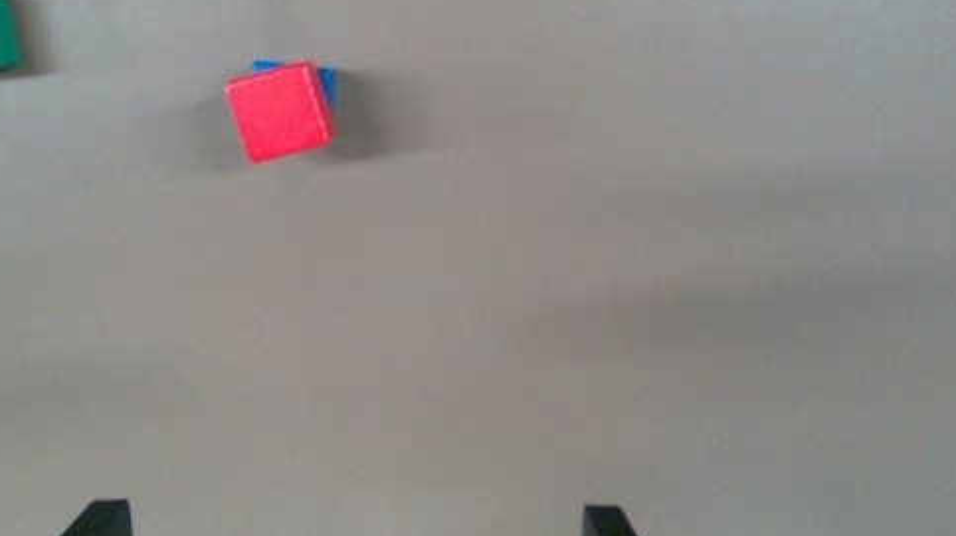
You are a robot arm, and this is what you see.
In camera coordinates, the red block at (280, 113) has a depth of 44.1 centimeters.
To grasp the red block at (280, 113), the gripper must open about 5.2 centimeters.
